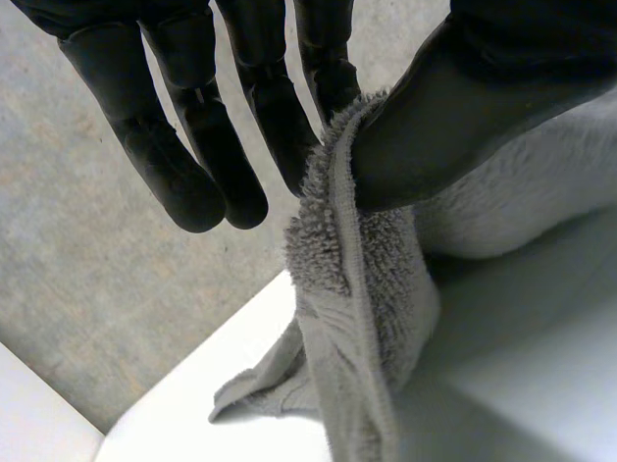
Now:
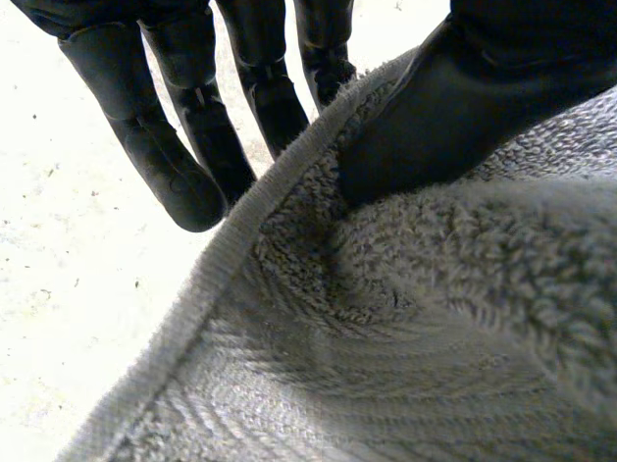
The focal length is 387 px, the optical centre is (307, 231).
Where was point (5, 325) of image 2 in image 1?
[144, 262]
